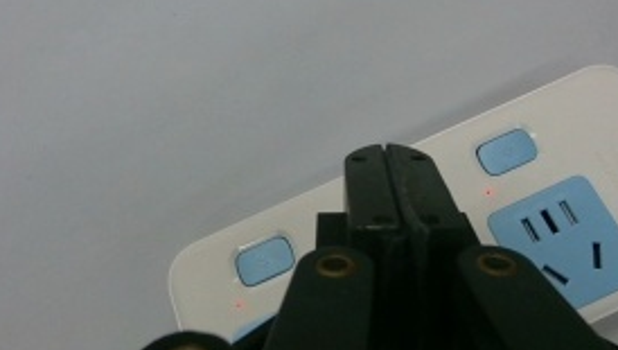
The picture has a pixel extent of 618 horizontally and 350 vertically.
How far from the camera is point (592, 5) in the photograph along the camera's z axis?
19.7 cm

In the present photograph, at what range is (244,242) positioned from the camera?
0.160 metres

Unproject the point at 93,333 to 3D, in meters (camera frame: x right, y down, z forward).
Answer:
(-0.080, 0.059, 0.191)

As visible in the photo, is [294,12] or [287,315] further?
[294,12]

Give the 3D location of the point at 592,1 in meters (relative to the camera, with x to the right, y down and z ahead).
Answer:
(0.122, -0.075, 0.198)

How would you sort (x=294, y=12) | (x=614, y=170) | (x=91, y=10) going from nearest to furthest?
(x=614, y=170) → (x=294, y=12) → (x=91, y=10)

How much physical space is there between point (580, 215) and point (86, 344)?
0.583 feet

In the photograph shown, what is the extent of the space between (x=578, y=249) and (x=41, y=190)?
0.207m

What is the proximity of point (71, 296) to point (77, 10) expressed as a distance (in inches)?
5.49

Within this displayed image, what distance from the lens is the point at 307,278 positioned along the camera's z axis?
0.071m

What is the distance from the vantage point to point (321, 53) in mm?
213

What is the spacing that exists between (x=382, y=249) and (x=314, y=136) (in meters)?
0.124

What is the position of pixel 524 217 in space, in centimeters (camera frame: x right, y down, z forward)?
(6.5, 1.3, 14.4)

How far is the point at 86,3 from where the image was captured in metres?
0.247

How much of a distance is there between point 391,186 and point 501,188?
0.069 m

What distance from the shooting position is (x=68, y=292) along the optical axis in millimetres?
198

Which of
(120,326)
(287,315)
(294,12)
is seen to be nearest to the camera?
(287,315)

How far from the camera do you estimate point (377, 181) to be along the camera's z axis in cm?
9.7

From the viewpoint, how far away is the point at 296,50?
215mm

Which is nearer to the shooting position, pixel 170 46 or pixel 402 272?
pixel 402 272

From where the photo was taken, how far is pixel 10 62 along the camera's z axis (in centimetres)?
24.3

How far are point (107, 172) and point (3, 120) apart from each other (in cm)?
6.2

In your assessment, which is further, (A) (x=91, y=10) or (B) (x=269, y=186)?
(A) (x=91, y=10)
